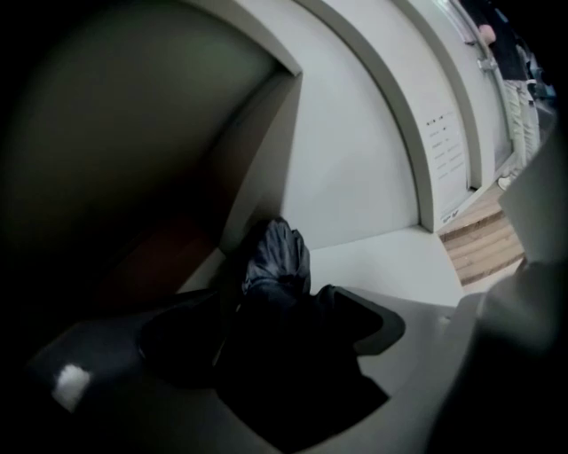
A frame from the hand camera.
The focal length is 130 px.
**Question:** Determine the additional camera distance of the surface at 201,253 over the surface at 256,215. Measure in metres. Format: JSON
**Answer:** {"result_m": 0.076}

**Question:** I'd like the distance from the camera to the surface at 228,196. Measure in metres. Format: JSON
**Answer:** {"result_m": 0.195}

**Question:** Give me the range from the camera to the surface at 249,167. Measure in metres. Format: JSON
**Answer:** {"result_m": 0.156}

**Question:** Estimate the distance between the camera and the surface at 164,277. Measure in metres. Format: JSON
**Answer:** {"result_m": 0.205}

**Question:** The surface at 238,225 — depth? Measure in metres. Format: JSON
**Answer:** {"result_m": 0.226}

